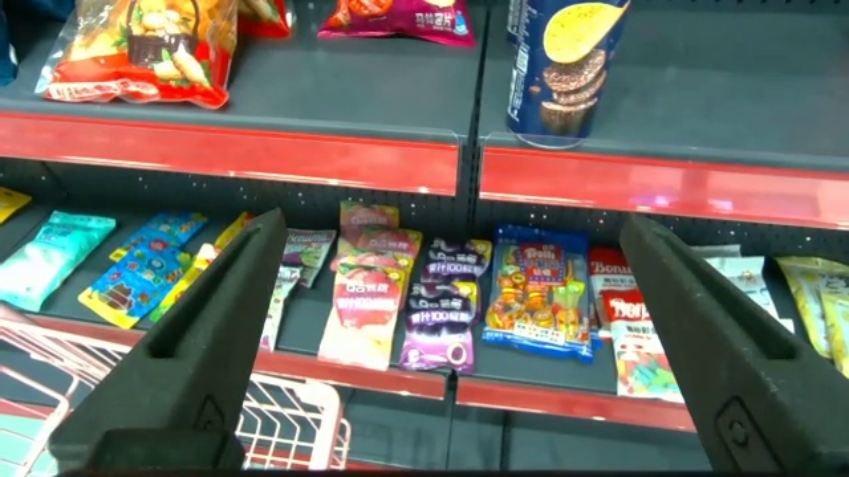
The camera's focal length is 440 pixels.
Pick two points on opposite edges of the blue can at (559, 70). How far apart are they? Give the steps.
Physical span ~ 6.2 cm
Edge pixels: (514, 65), (605, 76)
Span in pixels = sqrt((605 - 514)**2 + (76 - 65)**2) = 92 px
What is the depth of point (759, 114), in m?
0.356
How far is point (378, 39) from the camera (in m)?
0.467
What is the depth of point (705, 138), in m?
0.332
